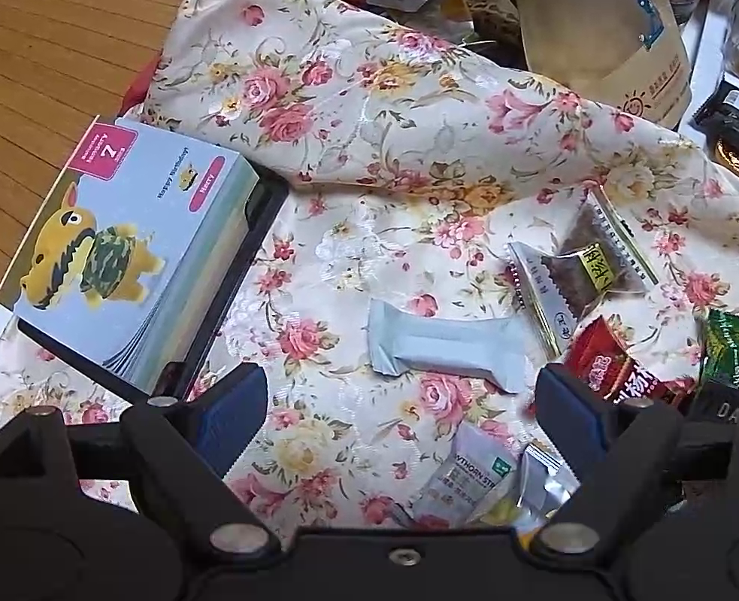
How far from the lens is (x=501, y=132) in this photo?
10.35 inches

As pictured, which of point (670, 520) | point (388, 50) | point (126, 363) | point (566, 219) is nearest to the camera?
point (670, 520)

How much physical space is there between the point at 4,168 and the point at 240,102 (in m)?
0.644

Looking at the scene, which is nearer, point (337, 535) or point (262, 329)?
point (337, 535)

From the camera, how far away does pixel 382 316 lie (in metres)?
0.282

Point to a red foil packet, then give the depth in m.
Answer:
(613, 362), 0.252 m

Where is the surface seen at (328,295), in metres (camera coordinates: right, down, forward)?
(-0.022, -0.002, 0.300)

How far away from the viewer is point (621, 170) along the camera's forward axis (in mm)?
278

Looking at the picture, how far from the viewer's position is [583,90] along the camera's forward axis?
0.264m

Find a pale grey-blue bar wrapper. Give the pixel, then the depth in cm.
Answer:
[440,347], 26.7 cm

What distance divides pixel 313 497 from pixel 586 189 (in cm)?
21.8

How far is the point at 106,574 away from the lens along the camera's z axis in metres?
0.054

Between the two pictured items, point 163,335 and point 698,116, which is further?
point 698,116

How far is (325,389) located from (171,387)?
8.0 cm

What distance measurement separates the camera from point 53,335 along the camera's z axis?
0.847 feet

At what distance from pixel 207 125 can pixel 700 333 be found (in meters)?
0.304

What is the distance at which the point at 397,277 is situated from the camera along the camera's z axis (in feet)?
0.982

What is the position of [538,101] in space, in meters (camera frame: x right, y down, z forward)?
(0.083, -0.097, 0.254)

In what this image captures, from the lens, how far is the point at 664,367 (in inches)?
10.88
